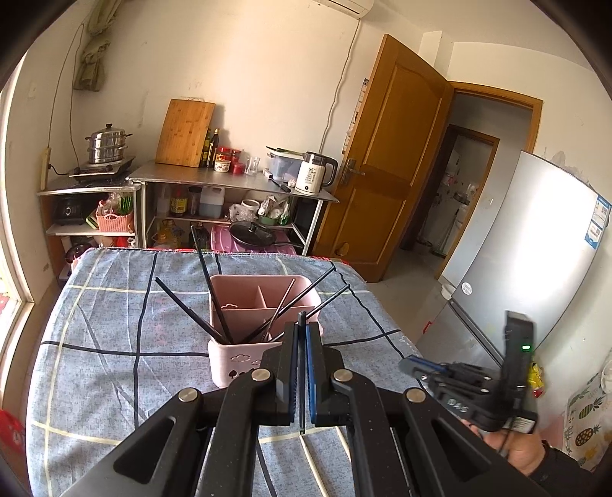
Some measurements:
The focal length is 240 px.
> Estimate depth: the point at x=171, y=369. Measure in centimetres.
29.3
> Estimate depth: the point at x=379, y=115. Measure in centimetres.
121.5
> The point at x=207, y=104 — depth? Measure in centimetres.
112.0
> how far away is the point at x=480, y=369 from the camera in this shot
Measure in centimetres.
20.2
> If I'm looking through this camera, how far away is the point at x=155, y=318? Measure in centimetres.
35.7
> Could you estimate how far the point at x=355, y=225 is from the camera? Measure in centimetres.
167.6
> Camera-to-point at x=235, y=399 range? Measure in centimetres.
6.5
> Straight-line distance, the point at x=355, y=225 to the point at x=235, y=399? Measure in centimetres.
169.8
